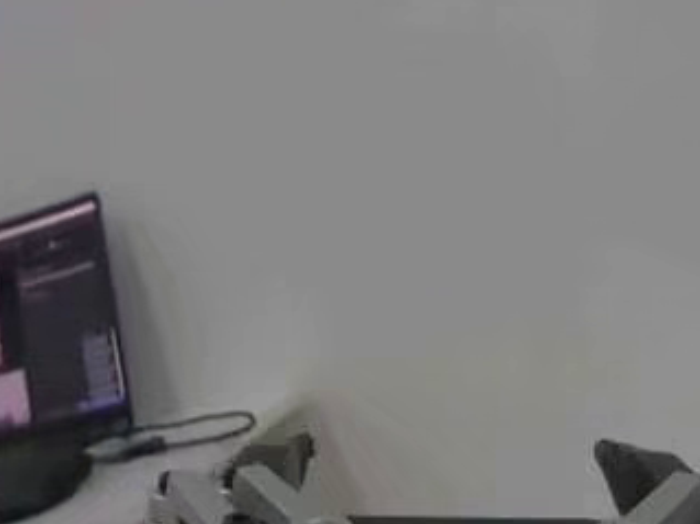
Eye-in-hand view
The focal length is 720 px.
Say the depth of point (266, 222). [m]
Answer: 0.768 m from the camera.
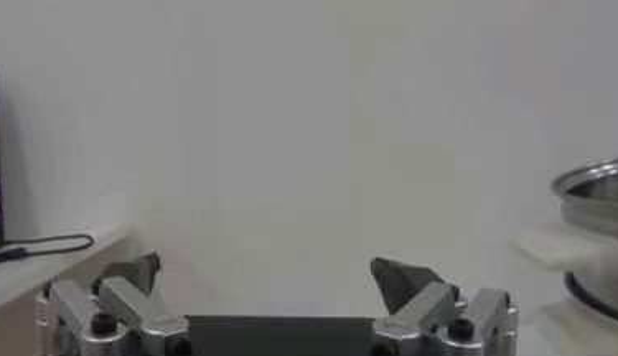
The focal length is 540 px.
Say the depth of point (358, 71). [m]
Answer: 0.717 m from the camera.
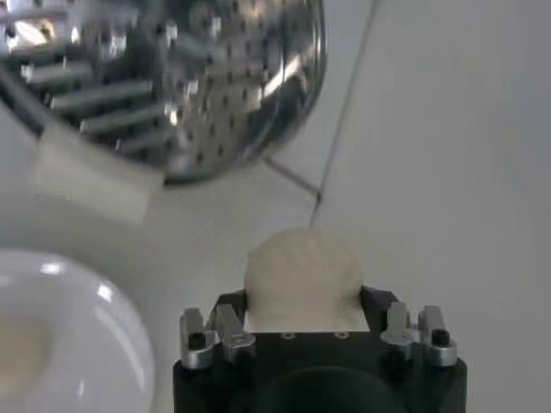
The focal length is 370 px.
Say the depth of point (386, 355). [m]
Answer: 0.147 m from the camera.
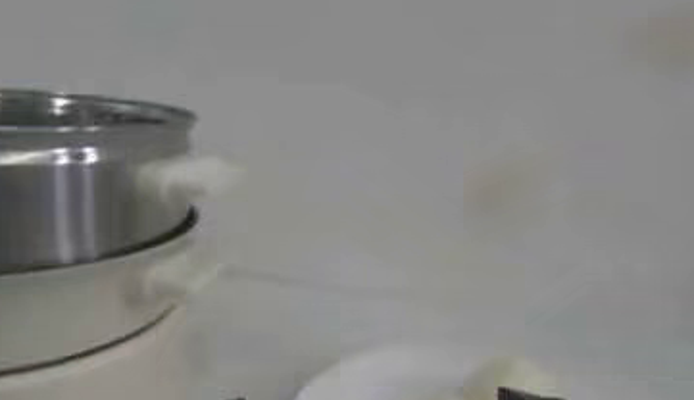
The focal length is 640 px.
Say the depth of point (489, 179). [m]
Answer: 0.693 m from the camera.
